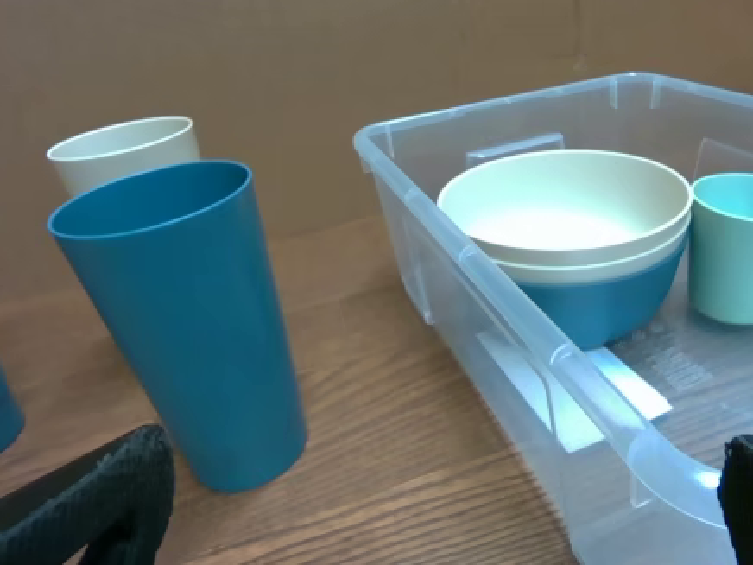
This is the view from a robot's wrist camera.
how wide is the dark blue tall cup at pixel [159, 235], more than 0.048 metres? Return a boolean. true
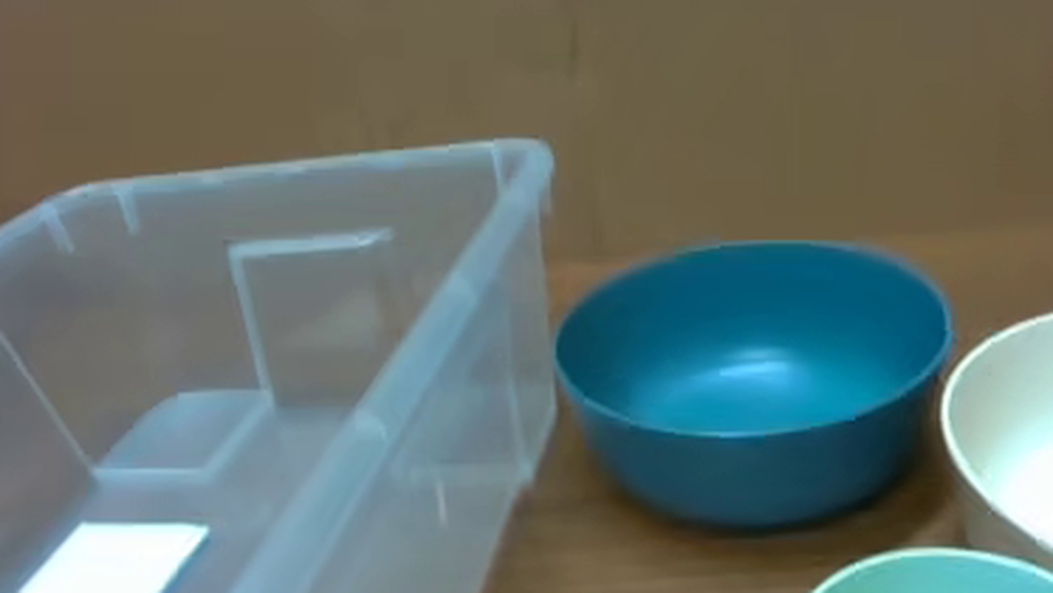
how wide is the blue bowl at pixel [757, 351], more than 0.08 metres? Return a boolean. true
